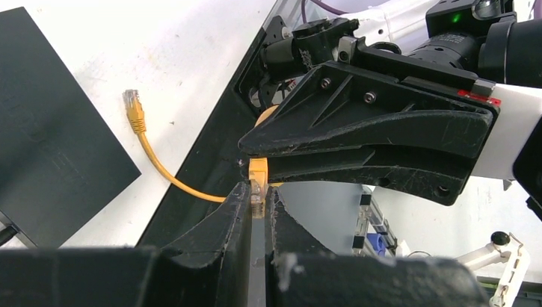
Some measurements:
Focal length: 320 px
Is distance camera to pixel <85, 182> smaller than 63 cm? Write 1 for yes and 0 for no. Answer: 1
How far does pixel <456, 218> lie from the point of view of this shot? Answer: Estimated at 223 cm.
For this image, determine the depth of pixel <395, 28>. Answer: 43 cm from the camera.
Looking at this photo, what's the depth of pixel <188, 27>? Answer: 40 cm from the camera.
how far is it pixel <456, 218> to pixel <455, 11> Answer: roughly 234 cm
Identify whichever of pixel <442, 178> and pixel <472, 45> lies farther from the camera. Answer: Looks like pixel <472, 45>.
